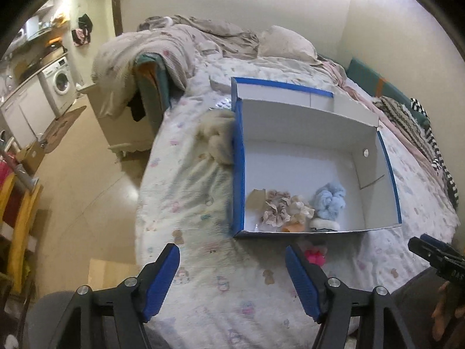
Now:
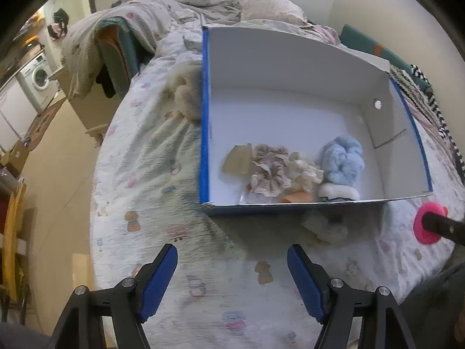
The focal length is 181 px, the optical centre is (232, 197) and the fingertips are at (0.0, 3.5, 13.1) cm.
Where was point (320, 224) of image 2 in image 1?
[308, 246]
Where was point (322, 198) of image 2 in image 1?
[312, 228]
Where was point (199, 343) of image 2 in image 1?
[222, 324]
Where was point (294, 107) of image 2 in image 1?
[298, 158]
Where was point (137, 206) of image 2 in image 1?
[182, 227]
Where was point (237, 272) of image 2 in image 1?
[251, 275]
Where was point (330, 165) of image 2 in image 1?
[319, 205]
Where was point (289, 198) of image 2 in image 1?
[288, 228]
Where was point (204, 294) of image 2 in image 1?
[228, 289]
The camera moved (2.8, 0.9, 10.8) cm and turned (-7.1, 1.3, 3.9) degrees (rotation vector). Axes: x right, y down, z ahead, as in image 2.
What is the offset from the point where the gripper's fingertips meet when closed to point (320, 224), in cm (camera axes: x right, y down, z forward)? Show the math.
Match in image 1: (308, 246)
Lens distortion: too large to triangulate
Depth by eye ≈ 21.2 cm
Right of the camera ≈ 11.4 cm
Down from the camera ≈ 3.5 cm
Offset = (right, down, depth) - fingertips = (11.4, 3.5, 21.2) - (0.0, 3.5, 13.1) = (11.4, 0.0, 8.1) cm
Between the fingers? no
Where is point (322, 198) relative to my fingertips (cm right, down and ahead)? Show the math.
Match in image 1: (312, 228)
Lens distortion: too large to triangulate
Depth by eye ≈ 23.3 cm
Right of the camera ≈ 12.7 cm
Down from the camera ≈ 0.1 cm
Offset = (right, down, depth) - fingertips = (12.7, 0.1, 23.3) - (0.0, 3.5, 13.1) = (12.7, -3.4, 10.2) cm
Between the fingers? no
